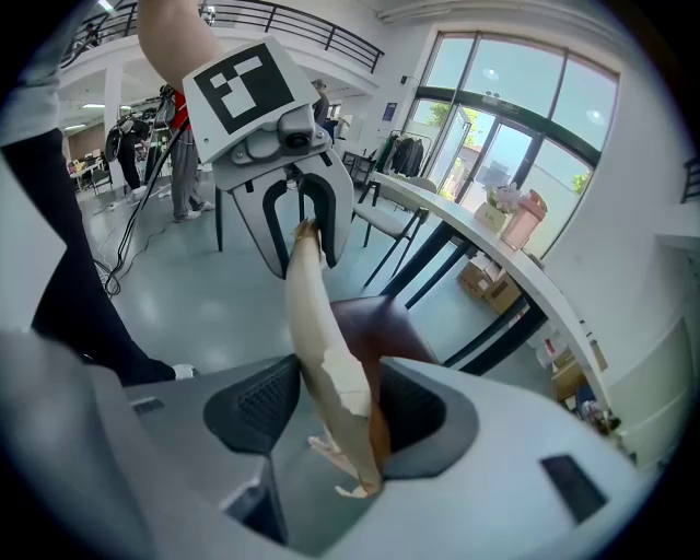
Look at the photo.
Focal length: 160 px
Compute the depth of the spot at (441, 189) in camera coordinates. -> That's 287.5 centimetres.
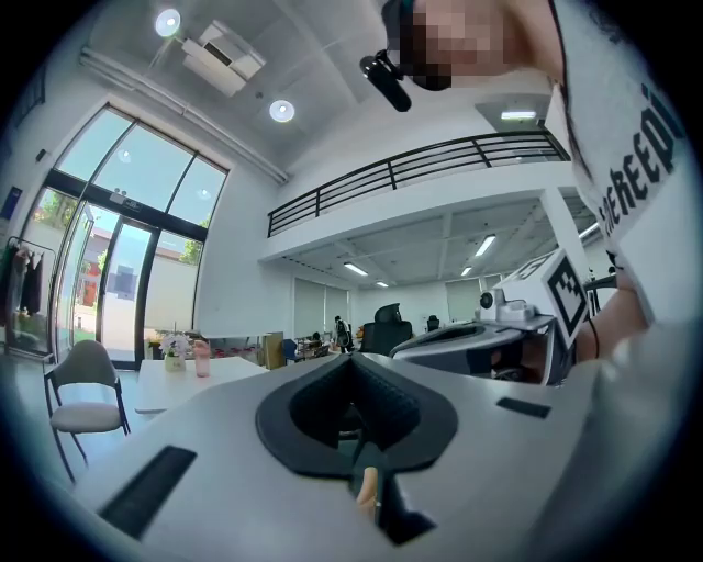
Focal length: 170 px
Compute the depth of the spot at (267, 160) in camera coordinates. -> That's 345.7 centimetres.
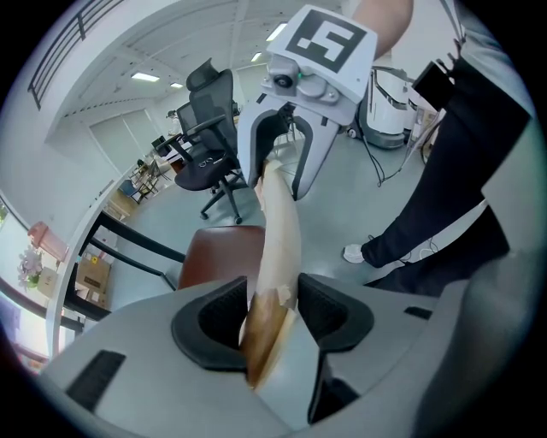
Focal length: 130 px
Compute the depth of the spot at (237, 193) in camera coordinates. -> That's 132.6 centimetres.
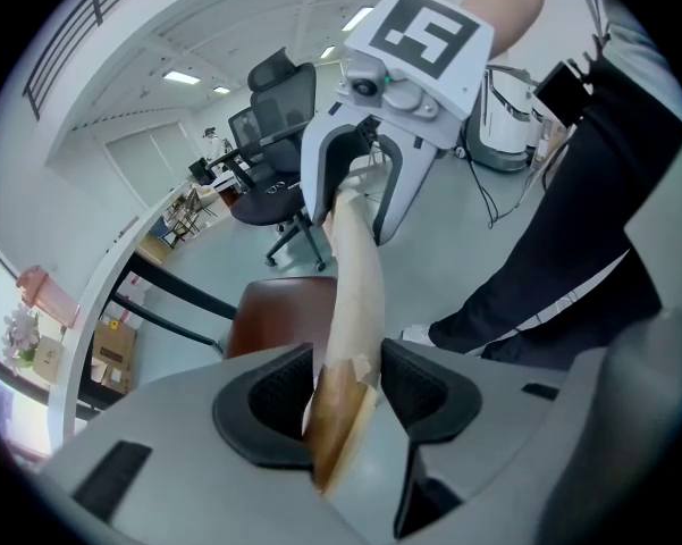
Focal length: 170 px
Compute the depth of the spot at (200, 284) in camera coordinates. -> That's 135.4 centimetres.
